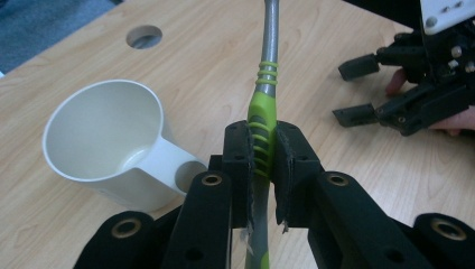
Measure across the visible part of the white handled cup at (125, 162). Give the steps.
Real size ≈ 11.1 cm
Opposite edges: (76, 92), (157, 209)
Size in pixels = √((157 - 76)² + (209 - 92)²) = 142 px
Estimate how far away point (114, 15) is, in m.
0.360
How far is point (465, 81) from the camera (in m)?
0.190
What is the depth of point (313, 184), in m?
0.077
